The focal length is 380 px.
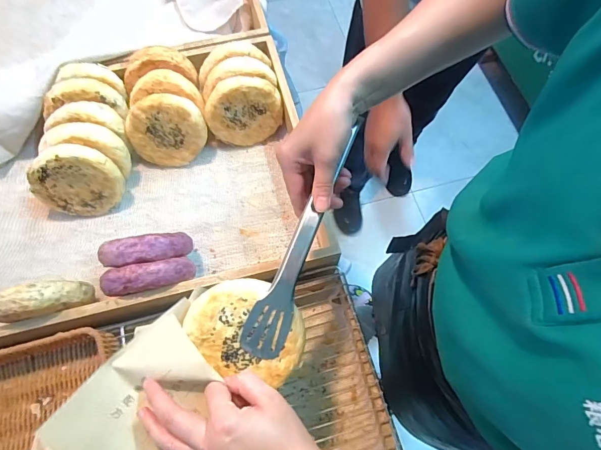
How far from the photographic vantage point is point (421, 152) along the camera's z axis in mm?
1570

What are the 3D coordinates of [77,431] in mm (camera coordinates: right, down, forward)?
(-194, 179, 329)

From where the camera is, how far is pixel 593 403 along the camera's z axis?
0.600 ft

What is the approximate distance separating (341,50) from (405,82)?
1550mm

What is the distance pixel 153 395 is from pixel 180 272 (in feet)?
0.554

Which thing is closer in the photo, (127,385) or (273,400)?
(273,400)

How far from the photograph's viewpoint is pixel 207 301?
37.0 centimetres

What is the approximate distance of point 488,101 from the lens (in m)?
1.571

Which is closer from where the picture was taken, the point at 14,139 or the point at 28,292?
the point at 28,292

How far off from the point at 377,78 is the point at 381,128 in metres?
0.281

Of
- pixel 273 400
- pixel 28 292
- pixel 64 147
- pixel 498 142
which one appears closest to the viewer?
pixel 273 400

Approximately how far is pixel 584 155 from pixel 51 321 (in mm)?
537

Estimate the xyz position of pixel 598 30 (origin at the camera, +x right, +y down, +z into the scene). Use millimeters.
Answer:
(169, -111, 221)

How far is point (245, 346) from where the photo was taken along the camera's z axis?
1.213 ft

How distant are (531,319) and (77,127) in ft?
1.921

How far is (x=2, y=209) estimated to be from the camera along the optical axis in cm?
59.7

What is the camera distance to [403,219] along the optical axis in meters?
1.457

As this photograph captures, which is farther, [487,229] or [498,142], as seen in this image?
[498,142]

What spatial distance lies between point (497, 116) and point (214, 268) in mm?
1463

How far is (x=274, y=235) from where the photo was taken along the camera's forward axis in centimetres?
58.7

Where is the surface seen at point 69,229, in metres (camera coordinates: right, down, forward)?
(-0.358, 0.007, 0.586)

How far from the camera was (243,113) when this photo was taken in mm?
596

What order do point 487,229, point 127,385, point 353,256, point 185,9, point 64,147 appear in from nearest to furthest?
point 487,229 → point 127,385 → point 64,147 → point 185,9 → point 353,256
